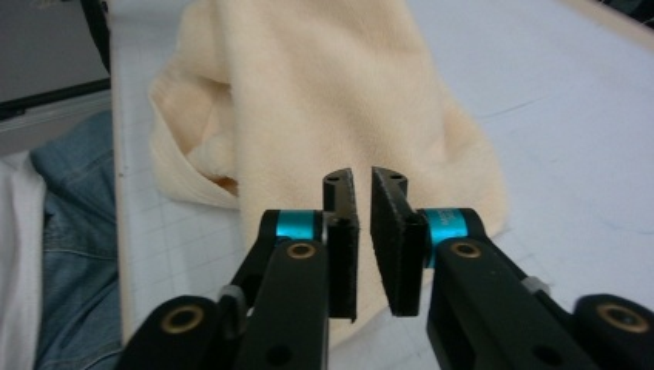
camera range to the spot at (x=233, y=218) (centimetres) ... 22.9
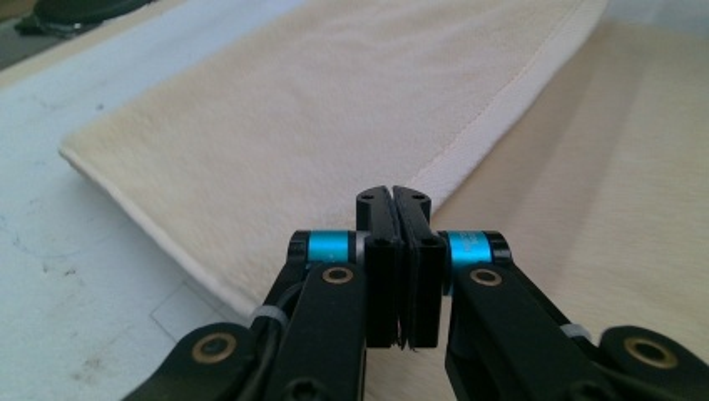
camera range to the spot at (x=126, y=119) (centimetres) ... 23.8
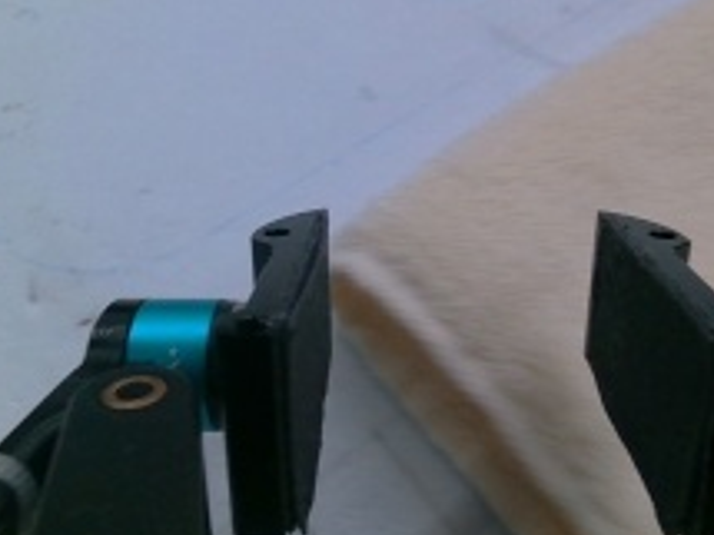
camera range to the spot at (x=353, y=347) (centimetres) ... 14.1
